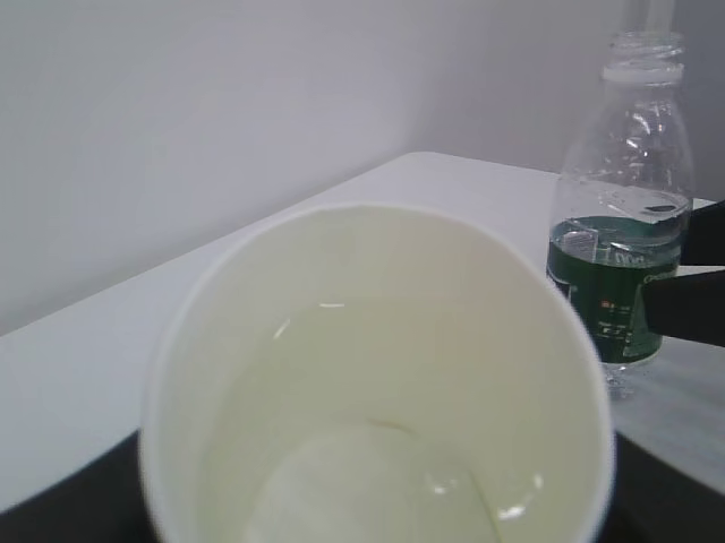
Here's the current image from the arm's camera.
What is the distance between the camera and the spot at (16,267)?
A: 14 inches
B: 4 inches
C: 6 inches
D: 9 inches
A
How far apart are the spot at (165,311) and the spot at (660,260) in real space, point to point?
A: 23 inches
B: 11 inches
B
Which would the camera see as farther away: the spot at (22,445) or the spot at (92,158)?
A: the spot at (22,445)
B: the spot at (92,158)
B
Now find how far the spot at (16,267) is from the spot at (76,367).
A: 3 inches
B: 2 inches
C: 5 inches
D: 1 inch
A
